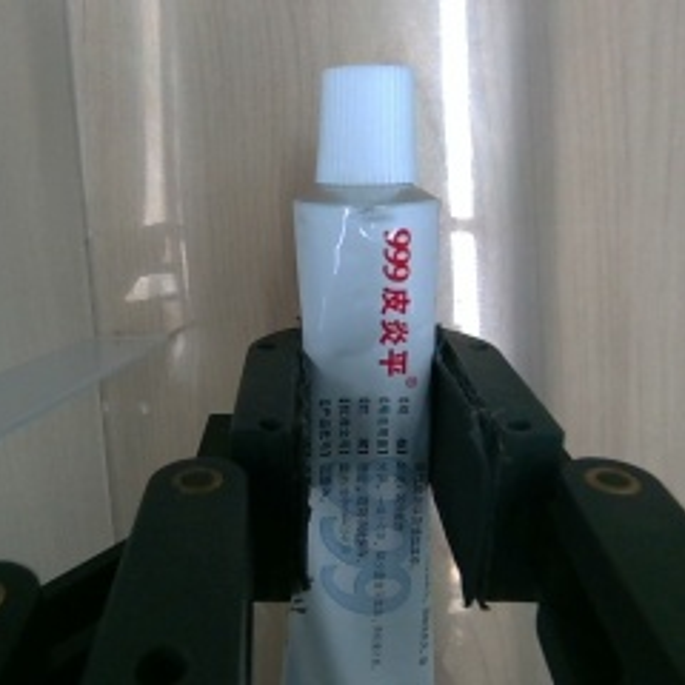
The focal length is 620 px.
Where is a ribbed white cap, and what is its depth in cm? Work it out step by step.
Location: (366, 135)
Opposite edges: (366, 67), (366, 184)
Apparent size = 184 - 67 = 117 px
Physical size ≈ 1.6 cm
Distance from the camera = focal length × physical size / apparent size = 620 × 1.6 / 117 = 8.5 cm
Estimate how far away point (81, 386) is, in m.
0.13
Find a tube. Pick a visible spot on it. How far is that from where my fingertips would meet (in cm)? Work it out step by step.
Where the fingertips would meet: at (362, 378), depth ≈ 11.2 cm
Tube: at (366, 218), depth ≈ 8.4 cm
Forward = object depth - fingertip depth = 8.4 - 11.2 = -2.8 cm
Right of the fingertips ≈ -0.2 cm
Down from the fingertips ≈ -2.3 cm
Distance = √(forward² + right² + down²) = √((-2.8)² + (-0.2)² + (-2.3)²) = 3.6 cm
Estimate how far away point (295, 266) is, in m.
0.13
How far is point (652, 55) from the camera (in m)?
0.12
